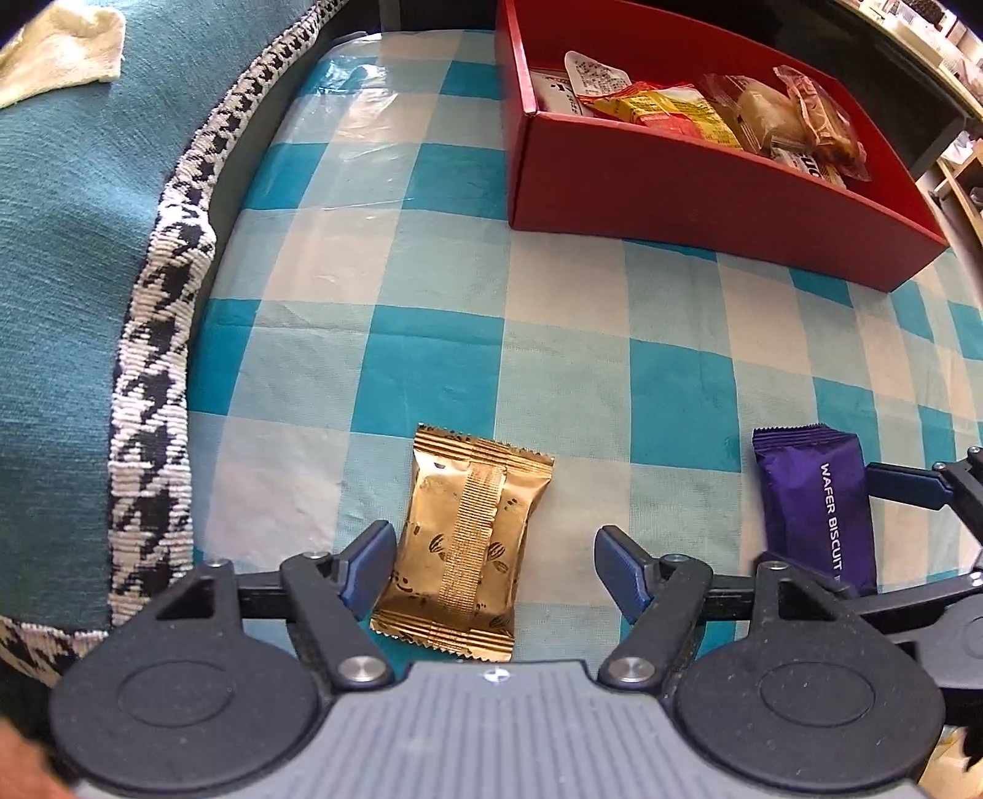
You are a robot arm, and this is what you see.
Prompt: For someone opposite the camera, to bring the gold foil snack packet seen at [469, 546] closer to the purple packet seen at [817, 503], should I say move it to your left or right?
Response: left

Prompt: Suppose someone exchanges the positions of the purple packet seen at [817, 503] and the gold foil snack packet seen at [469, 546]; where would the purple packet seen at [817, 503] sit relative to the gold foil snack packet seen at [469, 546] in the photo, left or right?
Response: left

